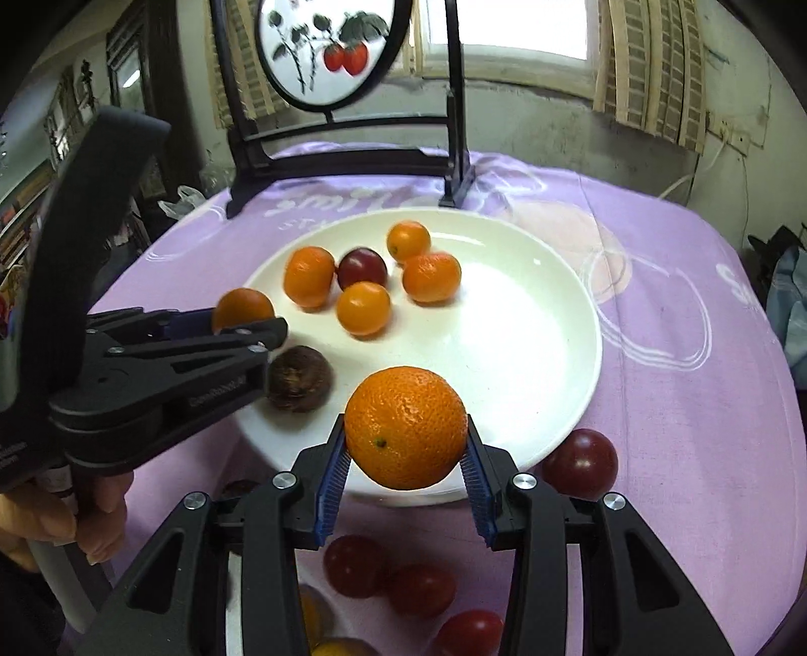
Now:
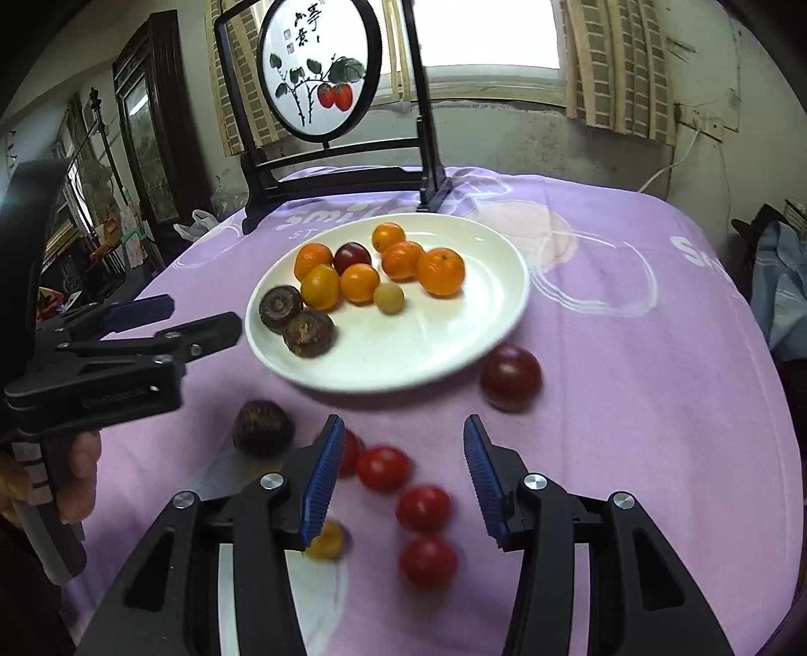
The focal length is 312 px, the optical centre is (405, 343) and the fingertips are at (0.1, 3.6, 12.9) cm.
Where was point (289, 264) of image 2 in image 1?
[279, 270]
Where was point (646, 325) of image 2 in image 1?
[704, 381]
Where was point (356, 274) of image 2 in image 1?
[360, 299]
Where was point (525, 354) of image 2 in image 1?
[600, 440]
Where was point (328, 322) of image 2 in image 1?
[323, 364]
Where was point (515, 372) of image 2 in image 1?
[590, 465]
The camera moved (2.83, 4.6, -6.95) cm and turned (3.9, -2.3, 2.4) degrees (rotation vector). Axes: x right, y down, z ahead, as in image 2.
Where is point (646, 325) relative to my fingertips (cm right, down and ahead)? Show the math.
Same point in image 1: (704, 381)
Lens distortion: too large to triangulate
Estimated depth ≈ 21.4 cm
Right of the camera ≈ 21.4 cm
Down from the camera ≈ -1.6 cm
From the fingertips = (right, down, depth) - fingertips = (21.4, -1.6, 21.4) - (0.1, 3.6, 12.9) = (21.3, -5.2, 8.5) cm
Would the fingertips close on that exact spot? no
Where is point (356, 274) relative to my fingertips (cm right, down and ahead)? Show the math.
Same point in image 1: (360, 299)
Lens distortion: small
Corrected for the turn = (360, 299) rotated by (-3.9, 2.3, -2.4) degrees = (372, 322)
Parallax in y = 322 - 274 = 48 px
Pixels from centre = 322 - 343 = -21 px
Depth = (focal length * move down - pixels from centre * move ahead) / parallax = (312 * 4.6 - (-21) * (-6.95)) / 48 = (1435.2 - 145.95) / 48 = 1289.25 / 48 = 26.9 cm
Right of the camera ≈ -4.3 cm
Down from the camera ≈ -6.1 cm
From the fingertips = (right, down, depth) - fingertips = (-4.3, -6.1, 26.9) - (0.1, 3.6, 12.9) = (-4.4, -9.7, 14.0) cm
Would the fingertips close on that exact spot? no
